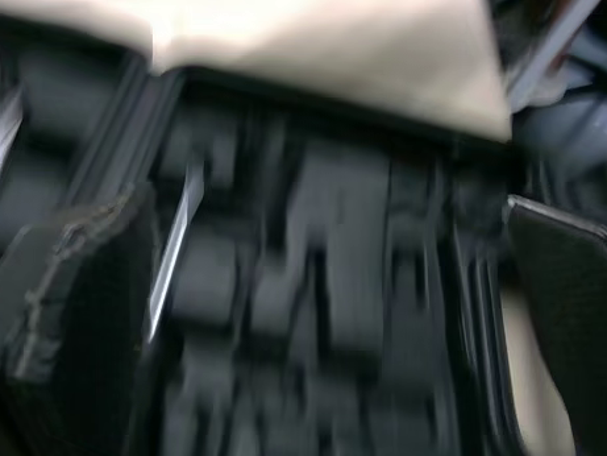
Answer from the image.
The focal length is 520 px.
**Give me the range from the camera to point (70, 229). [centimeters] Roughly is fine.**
7 centimeters, roughly.

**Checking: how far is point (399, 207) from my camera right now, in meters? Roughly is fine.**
I'd say 0.24 meters.

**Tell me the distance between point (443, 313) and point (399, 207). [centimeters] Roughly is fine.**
I get 6 centimeters.

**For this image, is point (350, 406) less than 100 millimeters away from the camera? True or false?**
False

